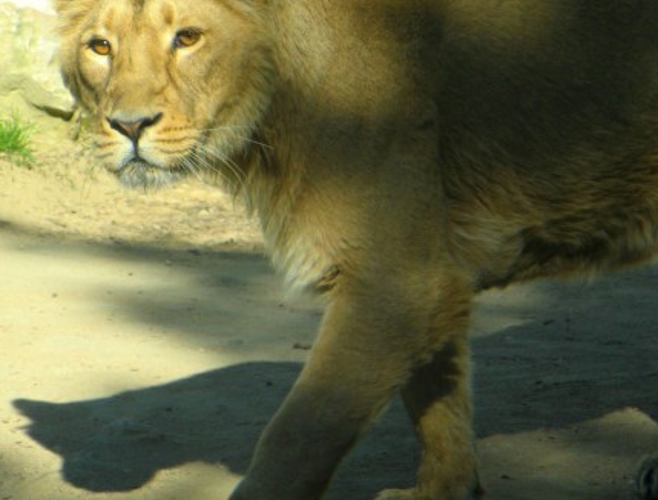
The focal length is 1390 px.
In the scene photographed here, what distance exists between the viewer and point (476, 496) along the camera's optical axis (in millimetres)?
4507

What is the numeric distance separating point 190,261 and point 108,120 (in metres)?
4.57

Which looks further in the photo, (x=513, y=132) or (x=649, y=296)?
(x=649, y=296)

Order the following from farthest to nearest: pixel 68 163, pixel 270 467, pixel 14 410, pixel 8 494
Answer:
pixel 68 163 → pixel 14 410 → pixel 8 494 → pixel 270 467

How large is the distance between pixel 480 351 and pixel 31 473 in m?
2.46

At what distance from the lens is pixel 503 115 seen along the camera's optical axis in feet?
14.9

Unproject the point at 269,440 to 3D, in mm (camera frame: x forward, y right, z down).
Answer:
(3933, -167, 533)

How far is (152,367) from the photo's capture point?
645 centimetres

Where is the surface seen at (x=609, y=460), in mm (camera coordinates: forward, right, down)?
(5004, 997, 748)

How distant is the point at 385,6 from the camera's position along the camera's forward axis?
441 centimetres

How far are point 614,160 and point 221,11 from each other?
4.68ft

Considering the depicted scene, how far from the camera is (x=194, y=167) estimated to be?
14.0 feet

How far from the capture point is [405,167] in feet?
13.8

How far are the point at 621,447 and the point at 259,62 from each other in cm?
201

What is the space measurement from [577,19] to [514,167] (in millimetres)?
561

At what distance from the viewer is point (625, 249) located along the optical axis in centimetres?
490

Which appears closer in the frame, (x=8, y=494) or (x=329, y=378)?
(x=329, y=378)

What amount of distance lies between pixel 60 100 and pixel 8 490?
615 centimetres

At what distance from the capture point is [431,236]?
13.9ft

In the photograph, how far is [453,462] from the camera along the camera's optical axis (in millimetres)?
4521

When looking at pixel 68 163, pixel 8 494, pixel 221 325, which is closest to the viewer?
pixel 8 494

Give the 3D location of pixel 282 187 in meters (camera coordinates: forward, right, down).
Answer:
(4.32, -0.14, -0.19)

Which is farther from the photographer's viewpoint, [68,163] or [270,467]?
[68,163]
